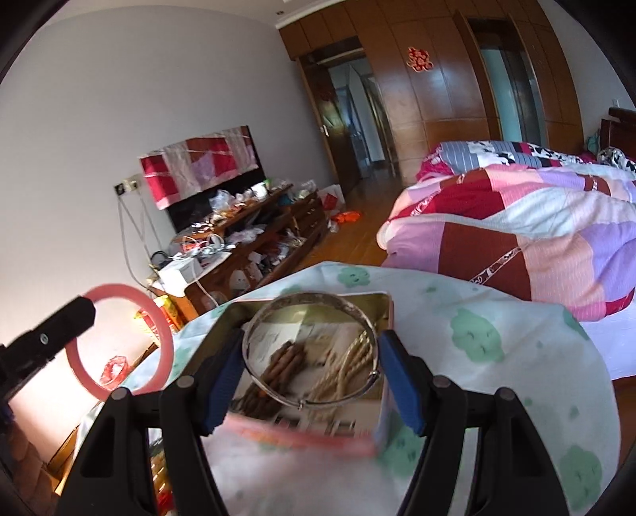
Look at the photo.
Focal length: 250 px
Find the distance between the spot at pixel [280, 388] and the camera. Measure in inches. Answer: That's 8.2 in.
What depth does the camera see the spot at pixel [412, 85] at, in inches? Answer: Roughly 77.1 in.
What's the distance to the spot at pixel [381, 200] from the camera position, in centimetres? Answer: Around 261.5 cm.
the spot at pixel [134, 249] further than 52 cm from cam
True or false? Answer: true
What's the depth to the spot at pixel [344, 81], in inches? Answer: 118.8 in.
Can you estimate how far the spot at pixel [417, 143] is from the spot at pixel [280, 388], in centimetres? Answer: Estimated: 298.8 cm.
